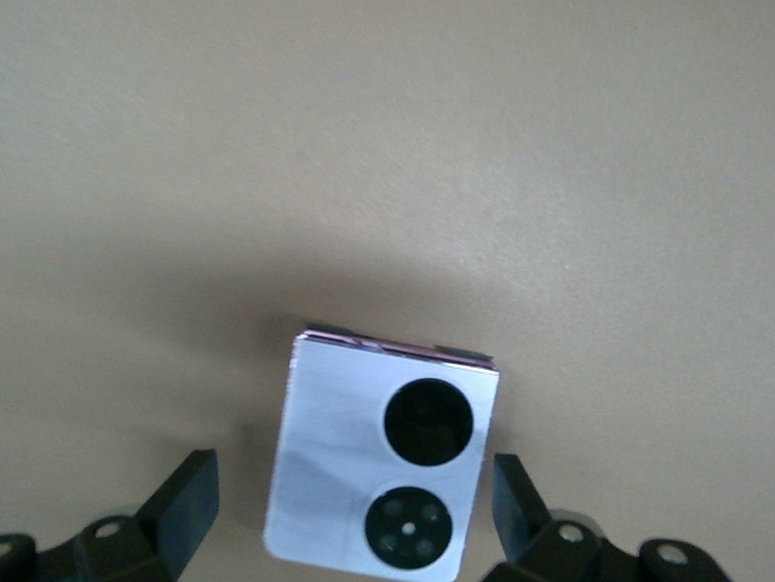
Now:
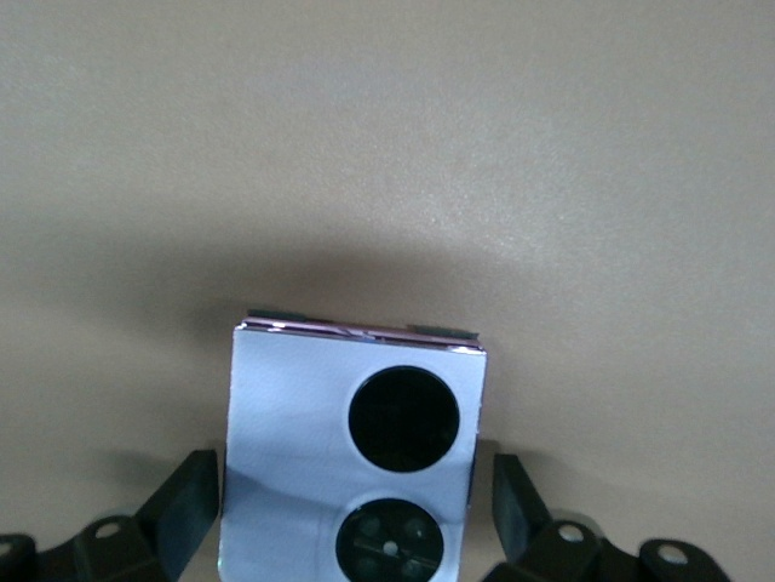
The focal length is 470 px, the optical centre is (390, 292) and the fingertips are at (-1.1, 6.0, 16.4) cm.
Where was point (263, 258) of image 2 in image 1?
[320, 281]
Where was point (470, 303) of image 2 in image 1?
[487, 331]
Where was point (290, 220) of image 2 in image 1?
[344, 251]
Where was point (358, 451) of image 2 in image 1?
[388, 446]
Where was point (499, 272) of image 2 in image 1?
[513, 307]
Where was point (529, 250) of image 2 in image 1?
[539, 291]
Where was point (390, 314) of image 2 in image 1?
[420, 335]
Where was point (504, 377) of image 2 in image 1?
[511, 394]
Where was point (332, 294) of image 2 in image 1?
[373, 314]
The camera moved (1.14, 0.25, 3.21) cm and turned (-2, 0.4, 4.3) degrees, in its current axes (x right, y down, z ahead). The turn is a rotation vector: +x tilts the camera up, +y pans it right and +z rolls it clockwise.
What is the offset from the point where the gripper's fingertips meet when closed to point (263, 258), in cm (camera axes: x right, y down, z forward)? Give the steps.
Match in image 1: (320, 281)
Lens distortion: small
Corrected for the turn = (320, 281) rotated by (2, -0.4, -4.3) degrees = (315, 270)
Shift in x = 315 - 263 = 52 px
Pixels from centre = 315 - 390 = -75 px
Depth = (focal length * move right - pixels from centre * move ahead) / shift = (470 * 1.14 - (-75) * 3.21) / 52 = (535.8 - (-240.75)) / 52 = 776.55 / 52 = 14.9 cm
Right of the camera = (x - centre x) * depth / focal length = (263 - 390) * 14.9 / 470 = -4.0 cm
Down from the camera = (y - centre y) * depth / focal length = (258 - 292) * 14.9 / 470 = -1.1 cm
From the fingertips = (right, down, depth) - fingertips = (-4.0, -1.1, 14.9) - (-1.1, 6.0, 16.4) = (-2.9, -7.1, -1.5) cm
Between the fingers? no
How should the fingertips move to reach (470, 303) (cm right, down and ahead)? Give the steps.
Match in image 1: (487, 331)
Lens distortion: small
Corrected for the turn = (487, 331) rotated by (2, -0.4, -4.3) degrees = (485, 307)
Shift in x = 485 - 470 = 15 px
Pixels from centre = 485 - 390 = 95 px
Depth = (focal length * move right - pixels from centre * move ahead) / shift = (470 * 1.14 - 95 * 3.21) / 15 = (535.8 - 304.95) / 15 = 230.85 / 15 = 15.4 cm
Right of the camera = (x - centre x) * depth / focal length = (470 - 390) * 15.4 / 470 = 2.6 cm
Down from the camera = (y - centre y) * depth / focal length = (303 - 292) * 15.4 / 470 = 0.4 cm
From the fingertips = (right, down, depth) - fingertips = (2.6, 0.4, 15.4) - (-1.1, 6.0, 16.4) = (3.7, -5.6, -1.0) cm
Between the fingers? no
